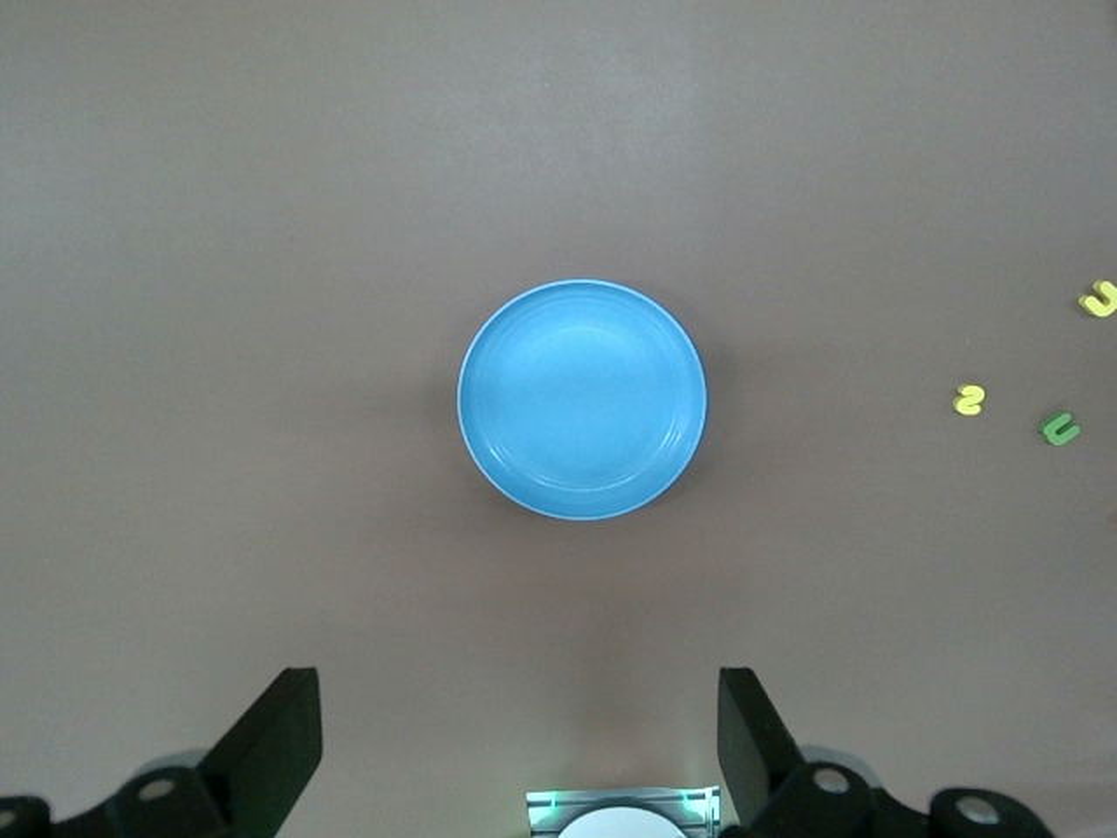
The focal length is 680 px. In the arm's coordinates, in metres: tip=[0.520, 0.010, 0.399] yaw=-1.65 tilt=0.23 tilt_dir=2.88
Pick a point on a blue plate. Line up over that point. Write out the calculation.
Blue plate: pixel (583, 383)
Where the gripper would land: (572, 349)
Error right in the image ≈ 0.009 m
Error up in the image ≈ -0.027 m
Image right, in the arm's axes = (cos(yaw), sin(yaw)) = (cos(-1.65), sin(-1.65)) = (-0.079, -0.997)
Image up, in the arm's axes = (-sin(yaw), cos(yaw)) = (0.997, -0.079)
Move = error right * image right + error up * image up = 0.009 * (-0.079, -0.997) + (-0.027) * (0.997, -0.079) = (-0.028, -0.007) m
Goal = tip + move = (0.520, 0.010) + (-0.028, -0.007) = (0.492, 0.003) m
Distance to move = sqrt((-0.028)^2 + (-0.007)^2) = 0.029 m
Lined up already (within 0.02 m)? 0.029 >= 0.02, so no
